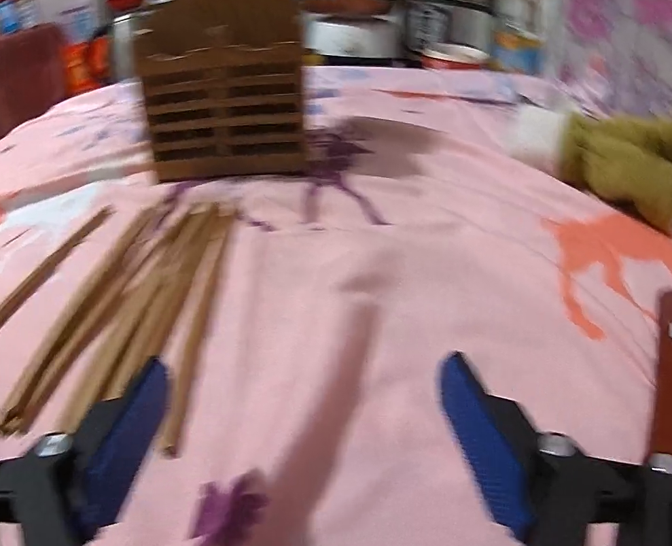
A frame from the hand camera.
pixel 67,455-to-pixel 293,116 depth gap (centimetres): 25.9
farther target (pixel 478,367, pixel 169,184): pixel 169,184
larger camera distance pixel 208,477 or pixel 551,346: pixel 551,346
